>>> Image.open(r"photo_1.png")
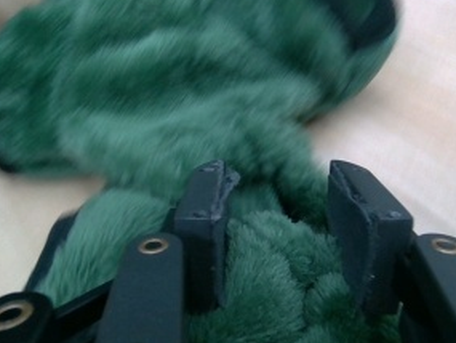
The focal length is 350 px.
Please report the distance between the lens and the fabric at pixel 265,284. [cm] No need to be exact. About 8 cm
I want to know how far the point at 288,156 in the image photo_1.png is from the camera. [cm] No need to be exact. About 12 cm
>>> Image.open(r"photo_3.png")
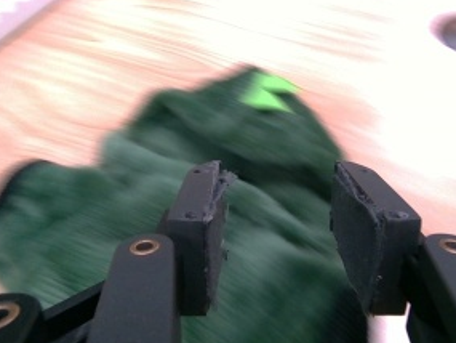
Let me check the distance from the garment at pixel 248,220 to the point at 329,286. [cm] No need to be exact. About 5 cm
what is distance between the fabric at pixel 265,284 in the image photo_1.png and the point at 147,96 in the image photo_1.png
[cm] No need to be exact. About 10 cm
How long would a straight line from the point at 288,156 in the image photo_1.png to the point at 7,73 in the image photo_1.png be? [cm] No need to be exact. About 14 cm
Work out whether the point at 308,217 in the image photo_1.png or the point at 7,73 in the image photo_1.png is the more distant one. The point at 7,73 in the image photo_1.png
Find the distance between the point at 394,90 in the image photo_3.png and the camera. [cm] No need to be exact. About 21 cm
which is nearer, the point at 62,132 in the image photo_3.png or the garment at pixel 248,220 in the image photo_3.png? The garment at pixel 248,220 in the image photo_3.png
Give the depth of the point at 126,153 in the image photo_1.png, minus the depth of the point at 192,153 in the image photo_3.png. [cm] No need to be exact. -6 cm
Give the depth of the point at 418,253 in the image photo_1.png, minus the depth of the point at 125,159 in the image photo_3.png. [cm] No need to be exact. -12 cm
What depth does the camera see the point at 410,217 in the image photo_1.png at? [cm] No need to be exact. About 7 cm
